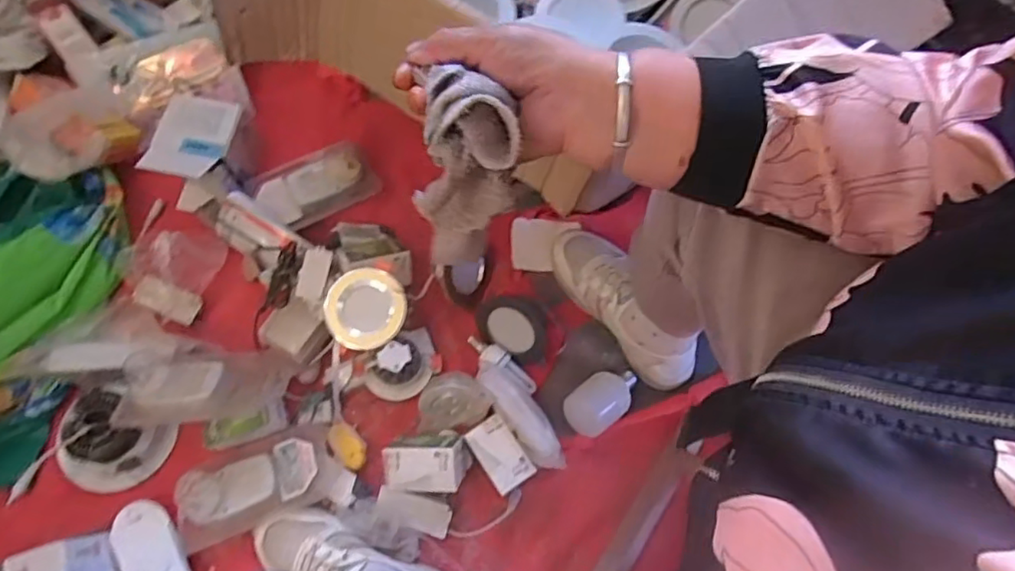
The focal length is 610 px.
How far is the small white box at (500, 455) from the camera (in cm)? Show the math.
Endpoints: (477, 425), (519, 486)
True size: about 8.7 cm
Size in pixels = sqrt((519 - 477)^2 + (486 - 425)^2) = 74 px
Distance from the camera = focal length * true size / size in pixels = 610 * 8.7 / 74 = 71.7 cm
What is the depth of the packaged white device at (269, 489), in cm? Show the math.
Endpoints: (179, 534), (341, 465)
True size: about 19.9 cm
Size in pixels = sqrt((341 - 179)^2 + (534 - 465)^2) = 176 px
Distance from the camera = focal length * true size / size in pixels = 610 * 19.9 / 176 = 69.0 cm
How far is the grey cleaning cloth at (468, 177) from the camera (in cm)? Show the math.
Endpoints: (460, 64), (460, 266)
True size: about 11.8 cm
Size in pixels = 266 - 64 = 202 px
Distance from the camera = focal length * true size / size in pixels = 610 * 11.8 / 202 = 35.6 cm
